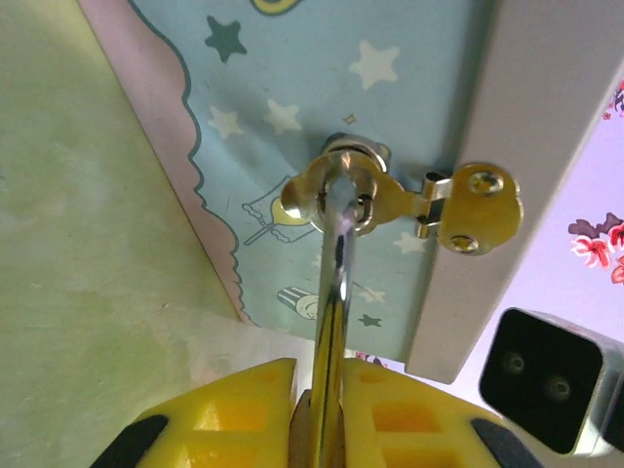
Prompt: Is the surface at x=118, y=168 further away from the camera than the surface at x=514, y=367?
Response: No

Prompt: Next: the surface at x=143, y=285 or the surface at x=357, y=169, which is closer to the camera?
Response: The surface at x=357, y=169

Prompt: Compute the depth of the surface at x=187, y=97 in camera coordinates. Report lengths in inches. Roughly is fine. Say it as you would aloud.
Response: Three inches

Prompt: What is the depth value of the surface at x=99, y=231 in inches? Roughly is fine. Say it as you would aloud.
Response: Three inches

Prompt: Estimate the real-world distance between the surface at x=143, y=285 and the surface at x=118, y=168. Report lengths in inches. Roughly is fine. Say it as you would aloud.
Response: One inch

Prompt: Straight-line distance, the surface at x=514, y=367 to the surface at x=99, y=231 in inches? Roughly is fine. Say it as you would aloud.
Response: Six inches

